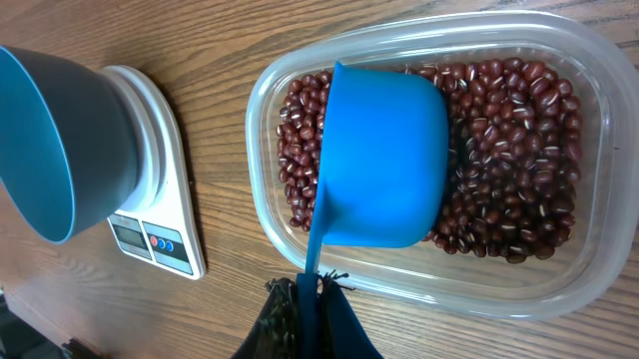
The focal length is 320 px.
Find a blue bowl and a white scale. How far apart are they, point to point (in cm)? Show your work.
Blue bowl: pixel (67, 138), depth ≈ 22.4 cm
White scale: pixel (152, 223), depth ≈ 34.5 cm
Gap across the image ≈ 7.7 cm
Depth gap = 34.5 − 22.4 = 12.1 cm
Distance = √(gap across the image² + depth gap²) = √(7.7² + 12.1²) = 14.3 cm
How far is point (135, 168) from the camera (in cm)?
28.5
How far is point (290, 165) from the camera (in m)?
0.173
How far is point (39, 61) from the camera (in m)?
0.235
